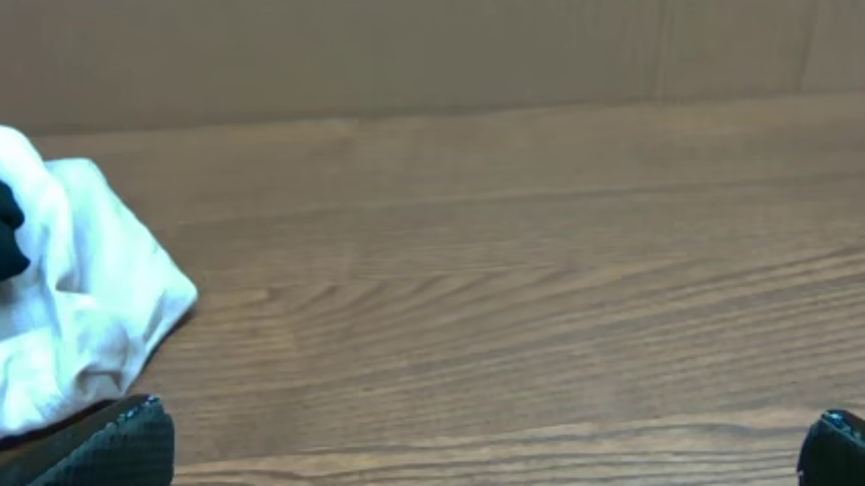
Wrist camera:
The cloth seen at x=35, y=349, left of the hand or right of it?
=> Left
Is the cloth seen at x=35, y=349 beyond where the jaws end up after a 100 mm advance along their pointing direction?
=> Yes
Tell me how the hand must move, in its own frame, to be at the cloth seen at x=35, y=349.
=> Left by 200 mm / down by 115 mm / forward by 160 mm
